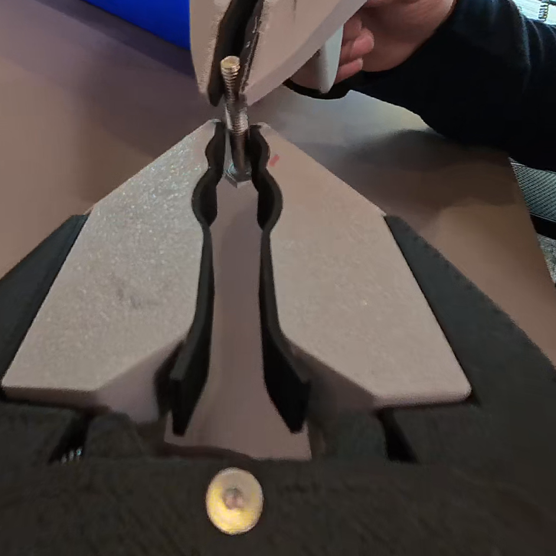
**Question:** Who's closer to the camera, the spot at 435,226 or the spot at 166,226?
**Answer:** the spot at 166,226

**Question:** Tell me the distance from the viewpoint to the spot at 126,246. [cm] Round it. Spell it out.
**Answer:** nine centimetres

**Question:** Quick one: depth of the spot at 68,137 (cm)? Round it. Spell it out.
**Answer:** twenty-five centimetres

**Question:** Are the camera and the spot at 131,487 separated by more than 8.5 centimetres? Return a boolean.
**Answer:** false

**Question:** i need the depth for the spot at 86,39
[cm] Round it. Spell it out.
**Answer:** thirty-one centimetres

